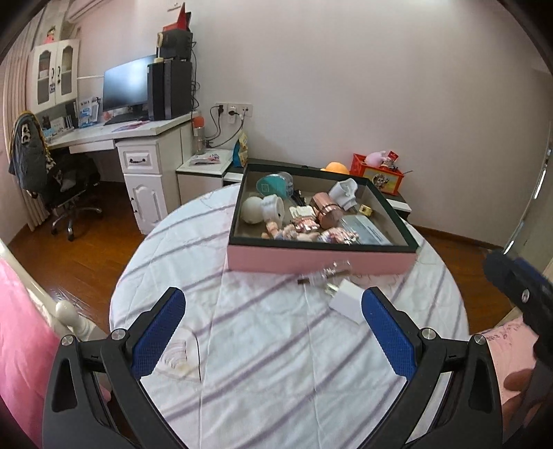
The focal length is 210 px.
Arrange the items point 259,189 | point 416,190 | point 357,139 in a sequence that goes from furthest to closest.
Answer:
point 416,190, point 357,139, point 259,189

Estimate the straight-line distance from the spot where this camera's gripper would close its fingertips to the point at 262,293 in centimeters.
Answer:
13.2

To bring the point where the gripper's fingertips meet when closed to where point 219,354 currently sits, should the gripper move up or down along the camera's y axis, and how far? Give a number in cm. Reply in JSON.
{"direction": "down", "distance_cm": 9.4}

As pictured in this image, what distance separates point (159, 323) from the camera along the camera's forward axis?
0.258ft

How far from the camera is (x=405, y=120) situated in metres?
1.129

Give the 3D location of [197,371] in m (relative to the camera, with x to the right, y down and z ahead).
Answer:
(-0.072, 0.141, 0.164)

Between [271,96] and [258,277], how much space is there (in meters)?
1.276

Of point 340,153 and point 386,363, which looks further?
point 340,153

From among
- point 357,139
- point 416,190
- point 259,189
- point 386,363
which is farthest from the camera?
point 416,190

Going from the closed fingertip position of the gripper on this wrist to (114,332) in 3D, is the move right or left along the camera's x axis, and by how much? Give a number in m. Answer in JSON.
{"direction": "left", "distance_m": 0.064}

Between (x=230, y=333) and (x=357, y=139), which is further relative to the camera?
(x=357, y=139)

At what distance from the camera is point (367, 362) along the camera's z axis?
7.25 inches

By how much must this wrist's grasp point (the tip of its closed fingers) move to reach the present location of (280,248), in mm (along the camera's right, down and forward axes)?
(11, -10, 125)

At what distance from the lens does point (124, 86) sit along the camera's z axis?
0.981 metres

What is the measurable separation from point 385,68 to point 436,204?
3.980 feet

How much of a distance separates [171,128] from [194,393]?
1.232m

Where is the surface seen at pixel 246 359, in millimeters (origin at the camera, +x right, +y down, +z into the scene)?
(-25, 133, 183)

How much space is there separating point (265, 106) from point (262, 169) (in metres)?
1.032

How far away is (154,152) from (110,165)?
3.924 ft

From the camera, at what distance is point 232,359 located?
0.182 metres

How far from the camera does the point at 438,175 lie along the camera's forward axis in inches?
51.54

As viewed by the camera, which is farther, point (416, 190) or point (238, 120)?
point (416, 190)

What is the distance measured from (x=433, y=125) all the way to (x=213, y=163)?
1.597 meters

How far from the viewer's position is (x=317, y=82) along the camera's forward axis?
1087mm

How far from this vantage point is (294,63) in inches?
40.46

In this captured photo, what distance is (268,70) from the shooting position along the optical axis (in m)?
1.070

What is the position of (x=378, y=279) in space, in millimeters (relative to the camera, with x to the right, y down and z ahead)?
(161, 79, 286)
